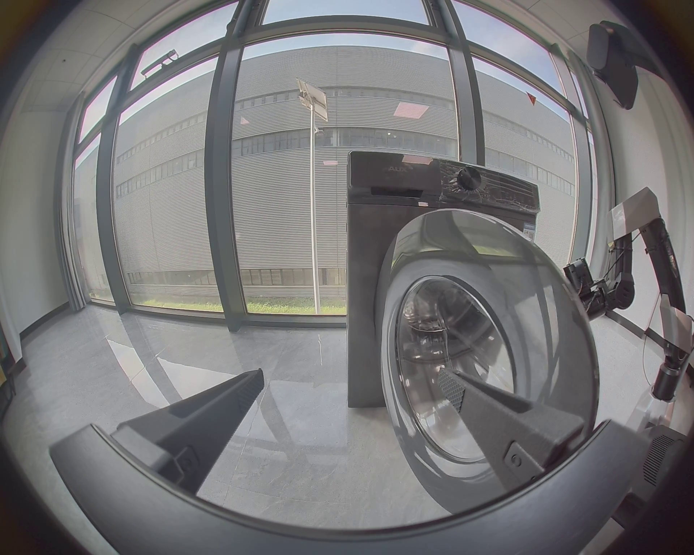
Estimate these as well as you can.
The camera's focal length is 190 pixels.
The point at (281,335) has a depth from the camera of 110.0 cm.
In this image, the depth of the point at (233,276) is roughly 108.4 cm.
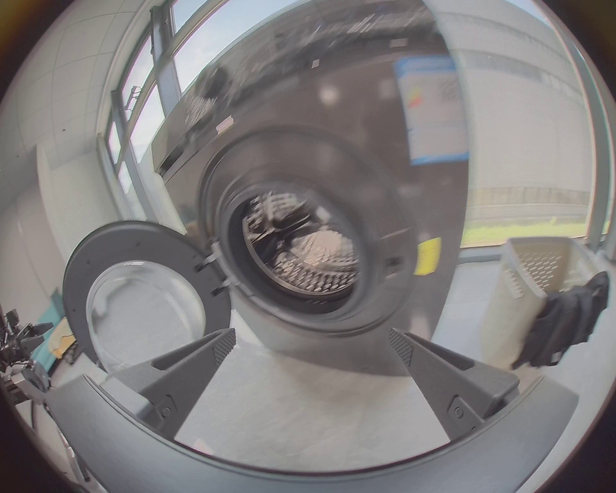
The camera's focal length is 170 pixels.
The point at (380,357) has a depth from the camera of 36.4 cm.
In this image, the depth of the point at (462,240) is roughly 17.0 cm.
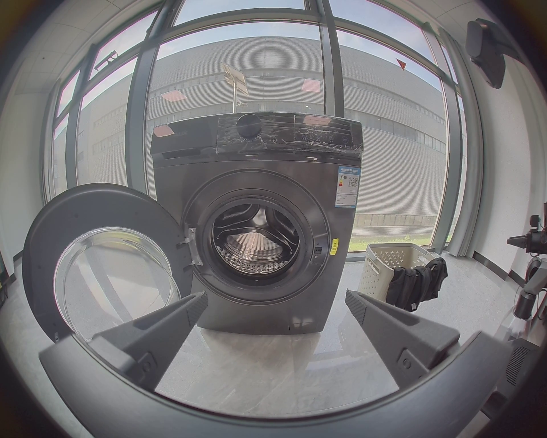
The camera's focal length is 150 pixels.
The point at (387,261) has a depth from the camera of 71.8 cm.
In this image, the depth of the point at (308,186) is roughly 36.3 cm.
